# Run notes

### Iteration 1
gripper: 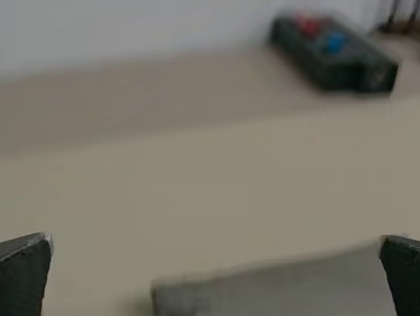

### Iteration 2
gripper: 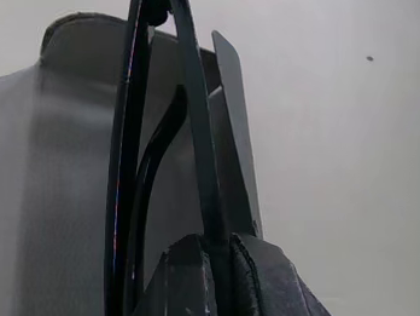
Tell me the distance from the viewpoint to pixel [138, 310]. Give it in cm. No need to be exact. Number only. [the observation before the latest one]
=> 27
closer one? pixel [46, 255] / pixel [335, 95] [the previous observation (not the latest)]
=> pixel [46, 255]
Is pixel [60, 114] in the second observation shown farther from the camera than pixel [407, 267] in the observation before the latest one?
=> Yes.
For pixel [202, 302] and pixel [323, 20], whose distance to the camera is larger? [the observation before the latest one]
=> pixel [323, 20]
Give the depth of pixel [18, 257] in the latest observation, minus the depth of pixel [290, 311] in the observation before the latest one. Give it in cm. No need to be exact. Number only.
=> -16
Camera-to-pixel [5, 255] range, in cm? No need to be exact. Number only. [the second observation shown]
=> 12
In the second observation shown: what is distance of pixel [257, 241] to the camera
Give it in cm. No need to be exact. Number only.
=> 9
